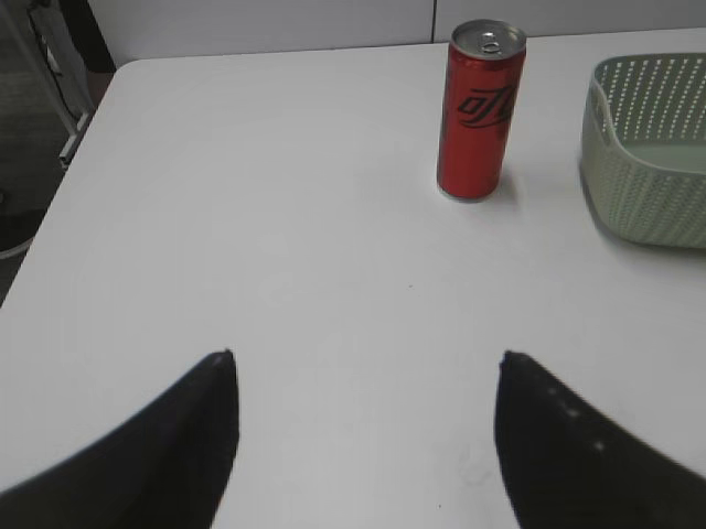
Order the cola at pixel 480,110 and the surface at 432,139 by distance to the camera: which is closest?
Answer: The cola at pixel 480,110 is nearer the lens.
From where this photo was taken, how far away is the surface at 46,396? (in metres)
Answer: Its depth is about 0.371m.
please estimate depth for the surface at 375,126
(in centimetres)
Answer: I'd estimate 55.3cm.
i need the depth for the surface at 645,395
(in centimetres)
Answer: Depth: 35.6cm.
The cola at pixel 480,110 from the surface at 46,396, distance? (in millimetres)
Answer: About 369mm, straight-line.
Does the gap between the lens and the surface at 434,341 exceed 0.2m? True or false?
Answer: True
